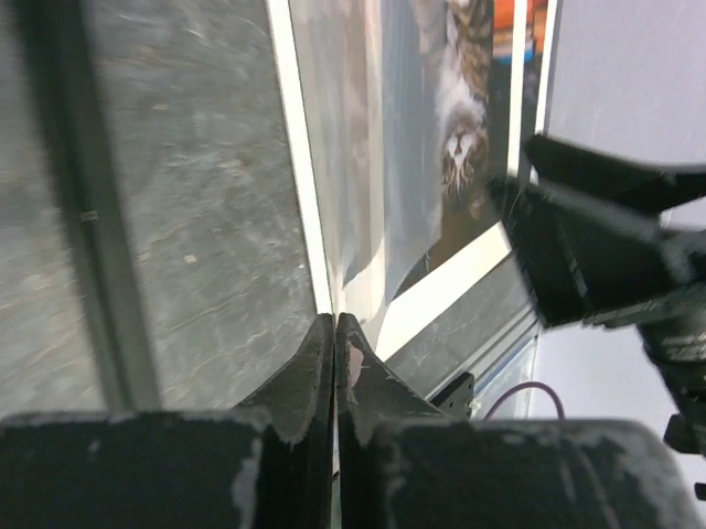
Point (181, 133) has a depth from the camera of 22.2 cm.
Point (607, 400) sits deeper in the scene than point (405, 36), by 34.6 cm.
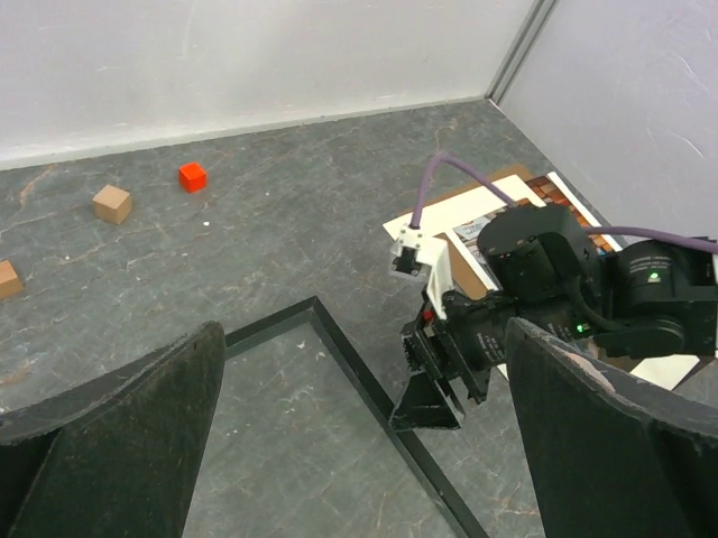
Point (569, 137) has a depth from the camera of 89.6 cm.
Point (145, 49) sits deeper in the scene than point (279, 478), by 13.0 cm.
